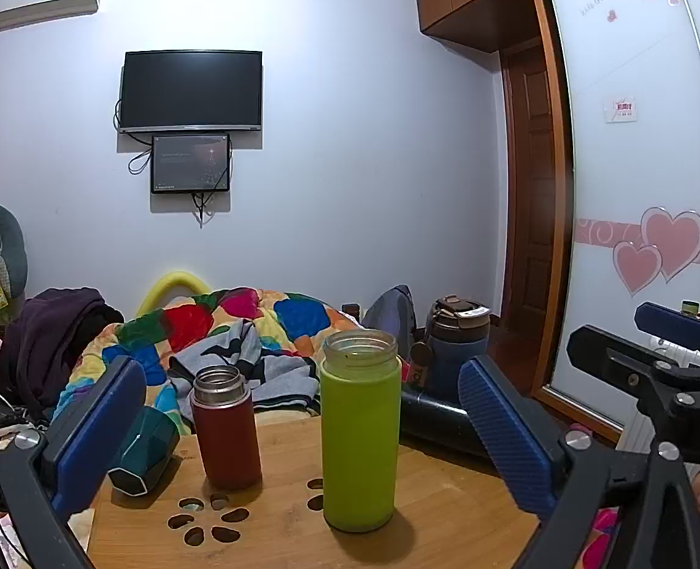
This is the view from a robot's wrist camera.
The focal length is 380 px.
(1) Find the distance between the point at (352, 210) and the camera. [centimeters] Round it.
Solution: 215
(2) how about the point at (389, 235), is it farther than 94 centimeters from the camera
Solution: Yes
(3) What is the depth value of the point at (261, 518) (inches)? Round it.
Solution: 12
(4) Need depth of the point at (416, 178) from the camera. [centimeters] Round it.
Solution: 228
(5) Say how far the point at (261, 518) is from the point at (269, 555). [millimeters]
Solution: 50
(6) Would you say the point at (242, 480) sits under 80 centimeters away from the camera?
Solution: Yes
